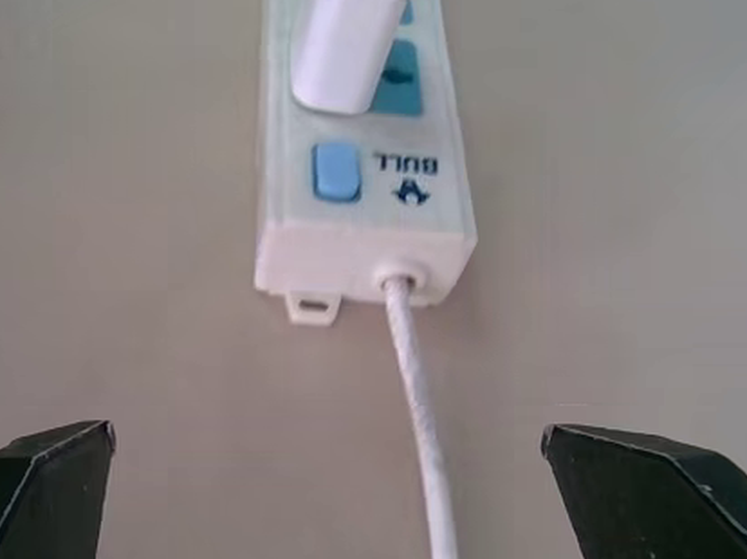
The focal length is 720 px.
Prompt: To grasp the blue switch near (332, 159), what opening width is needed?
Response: In reality, the blue switch near (332, 159) is 13 mm wide.

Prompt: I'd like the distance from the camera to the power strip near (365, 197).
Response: The scene depth at the power strip near (365, 197) is 196 mm.

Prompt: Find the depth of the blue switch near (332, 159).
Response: The z-distance from the camera to the blue switch near (332, 159) is 197 mm.

